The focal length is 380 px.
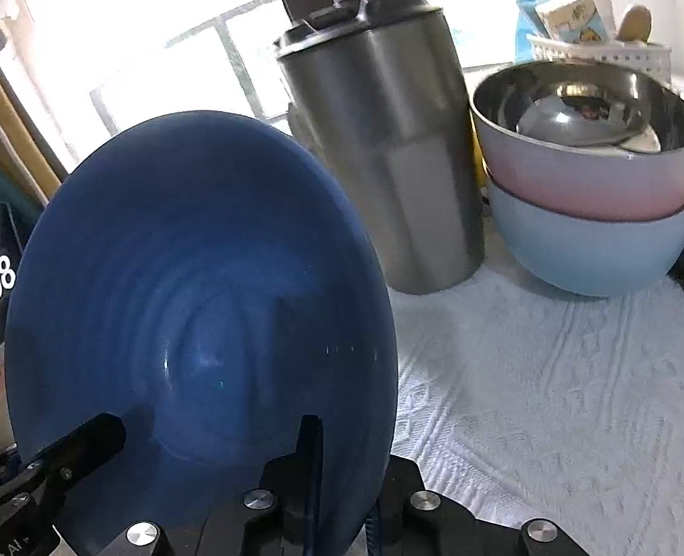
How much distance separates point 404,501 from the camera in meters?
0.074

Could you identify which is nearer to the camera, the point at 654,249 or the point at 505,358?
the point at 654,249

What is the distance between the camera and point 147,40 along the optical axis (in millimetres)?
1416

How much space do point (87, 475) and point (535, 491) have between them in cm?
17.9

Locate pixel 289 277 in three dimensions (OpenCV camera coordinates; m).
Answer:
(-0.021, 0.000, 0.152)

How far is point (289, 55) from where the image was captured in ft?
0.502

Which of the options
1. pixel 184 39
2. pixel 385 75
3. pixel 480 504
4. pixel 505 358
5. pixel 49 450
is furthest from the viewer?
pixel 184 39

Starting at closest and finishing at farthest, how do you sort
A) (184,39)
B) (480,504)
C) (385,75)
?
(480,504) < (385,75) < (184,39)

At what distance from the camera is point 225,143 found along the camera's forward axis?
111 mm

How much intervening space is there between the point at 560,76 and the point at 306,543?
0.773 ft

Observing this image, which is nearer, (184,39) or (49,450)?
(49,450)

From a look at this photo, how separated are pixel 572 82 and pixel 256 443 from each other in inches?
9.60

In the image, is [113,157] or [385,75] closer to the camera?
[113,157]

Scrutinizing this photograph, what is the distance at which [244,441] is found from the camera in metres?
0.152

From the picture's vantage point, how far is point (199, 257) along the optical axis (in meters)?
0.160

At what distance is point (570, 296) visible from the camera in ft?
0.609

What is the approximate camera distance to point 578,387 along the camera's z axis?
0.146 meters

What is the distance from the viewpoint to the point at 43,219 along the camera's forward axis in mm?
122

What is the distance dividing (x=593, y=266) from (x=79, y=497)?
0.248m

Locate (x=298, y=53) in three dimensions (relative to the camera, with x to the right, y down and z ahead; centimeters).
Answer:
(-1.9, -10.1, 14.8)

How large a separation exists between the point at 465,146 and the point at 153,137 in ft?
0.451

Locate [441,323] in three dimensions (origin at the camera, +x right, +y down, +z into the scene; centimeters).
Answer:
(5.5, 2.4, 20.4)

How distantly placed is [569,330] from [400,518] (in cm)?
14.8
